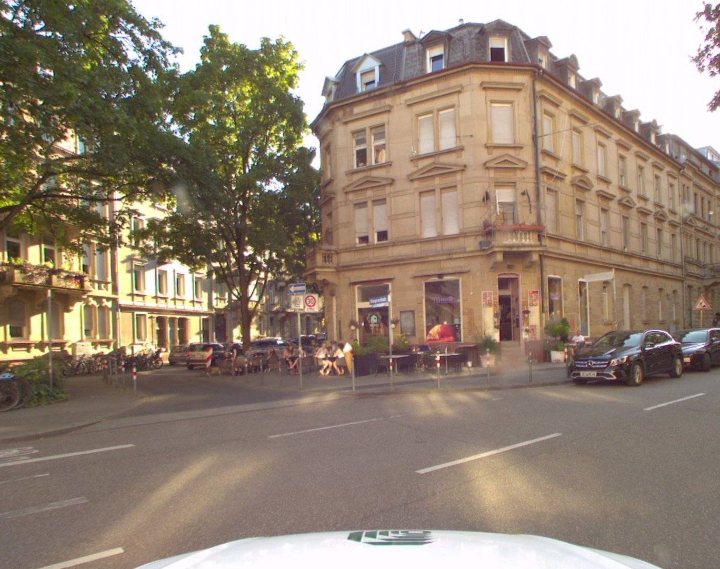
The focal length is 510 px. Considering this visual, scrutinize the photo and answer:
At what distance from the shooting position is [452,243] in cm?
2205

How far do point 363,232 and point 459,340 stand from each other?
6.93 metres

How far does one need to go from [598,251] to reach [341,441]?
2246 centimetres

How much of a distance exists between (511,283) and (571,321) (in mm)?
3642

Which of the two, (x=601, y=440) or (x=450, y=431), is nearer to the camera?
(x=601, y=440)

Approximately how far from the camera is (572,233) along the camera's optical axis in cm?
2396

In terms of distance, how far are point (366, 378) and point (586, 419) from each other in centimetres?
1060

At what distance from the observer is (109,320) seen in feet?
108

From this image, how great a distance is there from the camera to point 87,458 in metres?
7.31

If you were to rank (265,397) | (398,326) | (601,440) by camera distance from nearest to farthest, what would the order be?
(601,440) → (265,397) → (398,326)

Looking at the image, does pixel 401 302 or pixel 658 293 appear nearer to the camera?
pixel 401 302

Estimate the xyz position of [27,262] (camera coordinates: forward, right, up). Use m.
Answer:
(27.49, -17.11, 1.04)

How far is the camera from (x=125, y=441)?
8554 millimetres

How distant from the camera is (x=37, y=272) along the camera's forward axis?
28.0m

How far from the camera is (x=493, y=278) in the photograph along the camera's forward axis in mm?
21340

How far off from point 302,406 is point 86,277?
2248cm

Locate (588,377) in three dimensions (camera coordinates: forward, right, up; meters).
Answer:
(13.41, 6.22, -2.50)

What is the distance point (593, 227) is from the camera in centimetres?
2556

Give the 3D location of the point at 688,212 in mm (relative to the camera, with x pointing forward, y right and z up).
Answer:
(35828, 23353, 4978)

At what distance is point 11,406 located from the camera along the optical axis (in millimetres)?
11839

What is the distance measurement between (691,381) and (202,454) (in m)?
13.0

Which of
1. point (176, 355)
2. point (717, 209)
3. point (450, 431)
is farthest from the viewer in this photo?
point (717, 209)

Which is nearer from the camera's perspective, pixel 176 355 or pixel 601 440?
pixel 601 440
